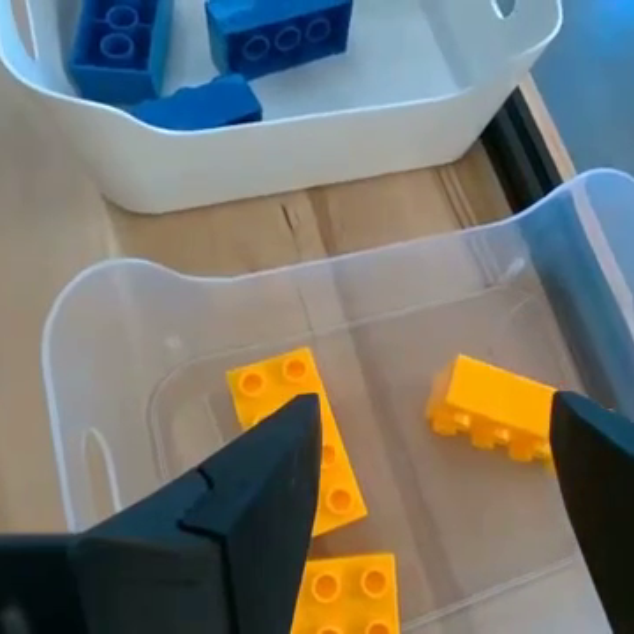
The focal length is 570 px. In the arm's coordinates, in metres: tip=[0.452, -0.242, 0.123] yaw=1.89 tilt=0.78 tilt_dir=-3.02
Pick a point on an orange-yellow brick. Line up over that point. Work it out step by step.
Orange-yellow brick: pixel (488, 404)
Where the gripper would land: (359, 483)
Error right in the image ≈ 0.044 m
Error up in the image ≈ 0.028 m
Image right, in the arm's axes = (cos(yaw), sin(yaw)) = (cos(1.89), sin(1.89)) = (-0.314, 0.949)
Image up, in the arm's axes = (-sin(yaw), cos(yaw)) = (-0.949, -0.314)
Move = error right · image right + error up · image up = 0.044 · (-0.314, 0.949) + 0.028 · (-0.949, -0.314) = (-0.040, 0.033) m
New position = tip + move = (0.452, -0.242) + (-0.040, 0.033) = (0.412, -0.209) m
Length of the move = √((-0.040)² + 0.033²) = 0.052 m
Already lined up (within 0.02 m)? 0.052 ≥ 0.02, so no
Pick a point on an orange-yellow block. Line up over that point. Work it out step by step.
Orange-yellow block: pixel (268, 381)
Where the gripper would land: (359, 483)
Error right in the image ≈ -0.035 m
Error up in the image ≈ 0.035 m
Image right, in the arm's axes = (cos(yaw), sin(yaw)) = (cos(1.89), sin(1.89)) = (-0.314, 0.949)
Image up, in the arm's axes = (-sin(yaw), cos(yaw)) = (-0.949, -0.314)
Move = error right · image right + error up · image up = -0.035 · (-0.314, 0.949) + 0.035 · (-0.949, -0.314) = (-0.022, -0.044) m
New position = tip + move = (0.452, -0.242) + (-0.022, -0.044) = (0.430, -0.286) m
Length of the move = √((-0.022)² + (-0.044)²) = 0.049 m
Already lined up (within 0.02 m)? 0.049 ≥ 0.02, so no
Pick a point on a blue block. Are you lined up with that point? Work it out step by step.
Blue block: pixel (120, 46)
Where the gripper would land: (359, 483)
Error right in the image ≈ -0.111 m
Error up in the image ≈ 0.179 m
Image right, in the arm's axes = (cos(yaw), sin(yaw)) = (cos(1.89), sin(1.89)) = (-0.314, 0.949)
Image up, in the arm's axes = (-sin(yaw), cos(yaw)) = (-0.949, -0.314)
Move = error right · image right + error up · image up = -0.111 · (-0.314, 0.949) + 0.179 · (-0.949, -0.314) = (-0.135, -0.162) m
New position = tip + move = (0.452, -0.242) + (-0.135, -0.162) = (0.317, -0.404) m
Length of the move = √((-0.135)² + (-0.162)²) = 0.211 m
Lined up (within 0.02 m)? 0.211 ≥ 0.02, so no
